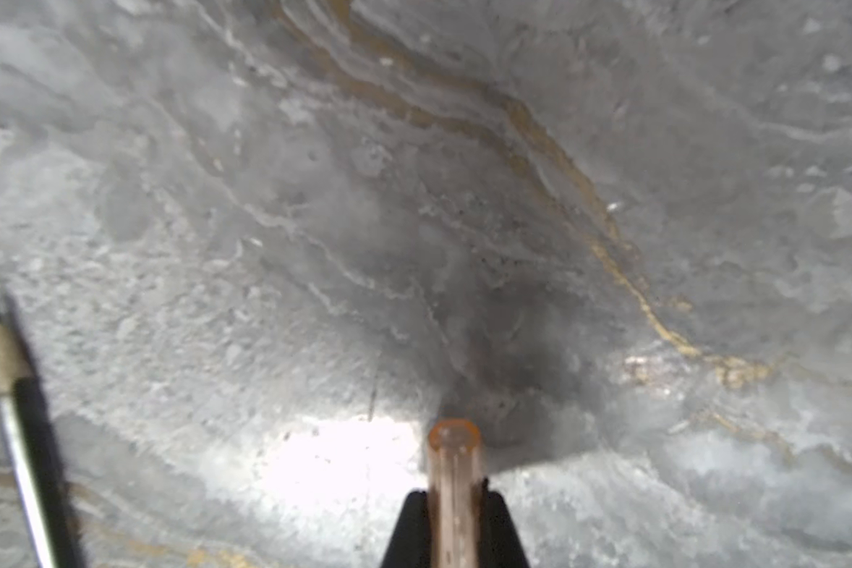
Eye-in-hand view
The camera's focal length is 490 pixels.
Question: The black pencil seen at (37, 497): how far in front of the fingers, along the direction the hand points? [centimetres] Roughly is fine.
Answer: 1 centimetre from the fingertips.

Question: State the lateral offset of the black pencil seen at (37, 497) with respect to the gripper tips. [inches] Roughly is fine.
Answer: 4 inches to the left.

